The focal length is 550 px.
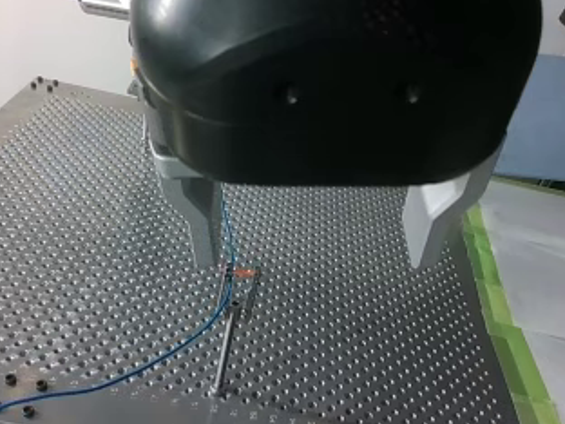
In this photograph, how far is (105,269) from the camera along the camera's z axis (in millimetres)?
675

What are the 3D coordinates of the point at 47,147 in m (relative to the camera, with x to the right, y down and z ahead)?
(-0.371, -0.101, 0.871)

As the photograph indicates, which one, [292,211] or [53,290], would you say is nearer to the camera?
[53,290]

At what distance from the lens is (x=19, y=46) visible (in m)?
1.51

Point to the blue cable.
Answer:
(172, 352)

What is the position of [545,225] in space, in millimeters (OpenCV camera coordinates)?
(468, 25, 989)

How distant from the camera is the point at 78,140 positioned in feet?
2.97

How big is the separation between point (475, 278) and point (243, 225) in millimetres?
349

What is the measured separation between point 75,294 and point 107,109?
48.4 cm

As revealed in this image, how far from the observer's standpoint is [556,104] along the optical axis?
4.264 feet

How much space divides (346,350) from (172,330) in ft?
0.67

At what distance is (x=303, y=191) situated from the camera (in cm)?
91.6

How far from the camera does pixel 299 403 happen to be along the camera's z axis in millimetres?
569

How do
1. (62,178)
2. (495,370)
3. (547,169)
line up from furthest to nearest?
(547,169) → (62,178) → (495,370)

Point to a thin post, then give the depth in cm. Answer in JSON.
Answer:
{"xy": [225, 343], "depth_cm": 52.4}

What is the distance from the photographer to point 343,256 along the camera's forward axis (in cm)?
79.1

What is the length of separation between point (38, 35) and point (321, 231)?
3.576 feet

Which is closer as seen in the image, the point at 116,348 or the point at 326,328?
the point at 116,348

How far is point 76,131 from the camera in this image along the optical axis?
93.1 cm
